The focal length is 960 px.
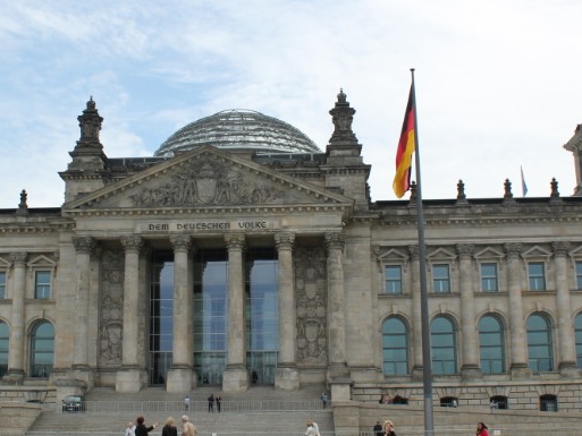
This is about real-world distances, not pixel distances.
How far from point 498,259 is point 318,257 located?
13013 mm

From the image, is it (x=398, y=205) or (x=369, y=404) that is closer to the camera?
(x=369, y=404)

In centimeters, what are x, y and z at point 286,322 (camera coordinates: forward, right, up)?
(6237, -31, -675)

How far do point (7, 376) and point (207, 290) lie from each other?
1553 cm

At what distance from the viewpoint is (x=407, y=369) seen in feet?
222

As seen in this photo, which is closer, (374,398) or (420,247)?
(420,247)

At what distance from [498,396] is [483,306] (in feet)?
20.7

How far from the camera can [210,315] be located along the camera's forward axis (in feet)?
219

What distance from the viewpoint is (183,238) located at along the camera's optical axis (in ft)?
207

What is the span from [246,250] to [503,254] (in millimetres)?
18190

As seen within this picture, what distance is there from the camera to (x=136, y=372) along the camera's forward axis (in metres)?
62.7

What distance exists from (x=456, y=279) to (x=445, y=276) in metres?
0.81

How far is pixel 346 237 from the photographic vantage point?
218ft

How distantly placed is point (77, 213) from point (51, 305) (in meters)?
8.54

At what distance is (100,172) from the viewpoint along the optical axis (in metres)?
68.3

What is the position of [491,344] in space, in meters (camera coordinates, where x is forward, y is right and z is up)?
(68.29, 14.05, -8.90)

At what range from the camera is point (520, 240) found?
68.9 m

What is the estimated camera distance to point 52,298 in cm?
6873

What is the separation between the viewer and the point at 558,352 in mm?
67500

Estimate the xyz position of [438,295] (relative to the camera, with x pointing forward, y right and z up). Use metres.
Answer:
(68.76, 10.42, -5.46)
